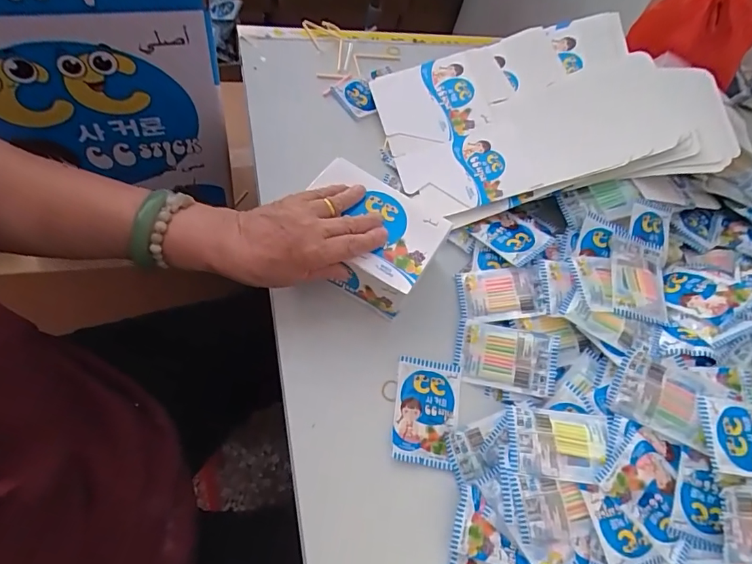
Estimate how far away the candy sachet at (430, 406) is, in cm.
44.6
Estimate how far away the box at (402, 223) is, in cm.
48.3
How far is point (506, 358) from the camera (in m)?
0.472
